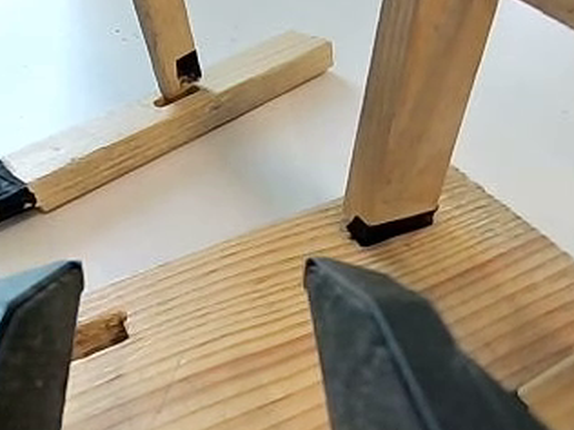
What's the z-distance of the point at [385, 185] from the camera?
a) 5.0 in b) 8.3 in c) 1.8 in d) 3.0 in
b)
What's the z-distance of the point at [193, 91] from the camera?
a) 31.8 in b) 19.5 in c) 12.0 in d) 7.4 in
c)
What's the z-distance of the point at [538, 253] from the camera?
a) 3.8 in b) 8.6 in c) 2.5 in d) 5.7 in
b)
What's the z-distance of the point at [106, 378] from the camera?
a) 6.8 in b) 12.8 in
a)
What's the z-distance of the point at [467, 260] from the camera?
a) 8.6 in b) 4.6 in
a)
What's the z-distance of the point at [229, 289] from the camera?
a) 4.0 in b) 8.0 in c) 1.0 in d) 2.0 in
b)
